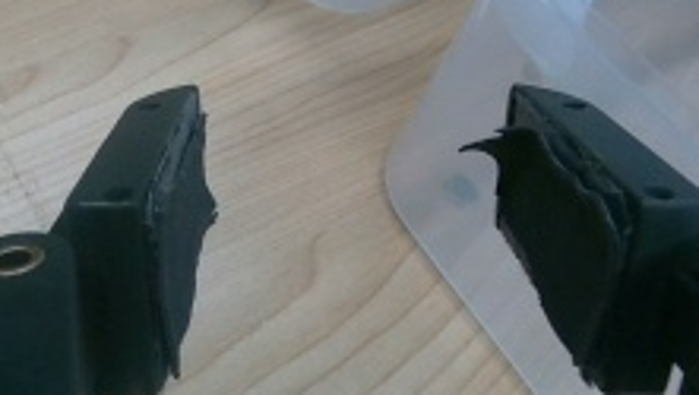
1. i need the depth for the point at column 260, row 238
Roughly 21.3 centimetres.
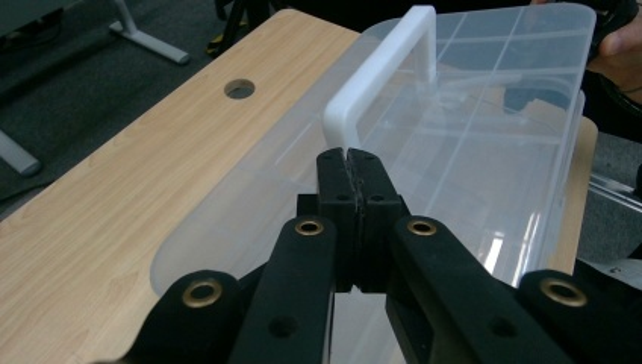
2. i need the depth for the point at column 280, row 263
Roughly 6.6 centimetres.
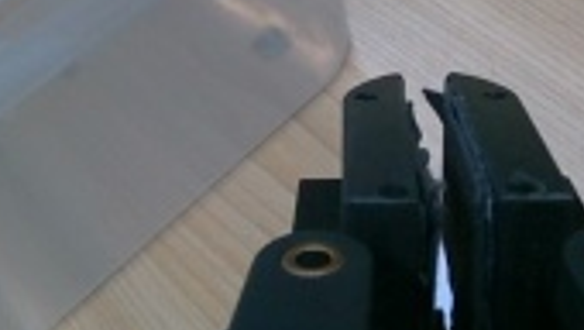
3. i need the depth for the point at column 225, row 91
Roughly 21.2 centimetres.
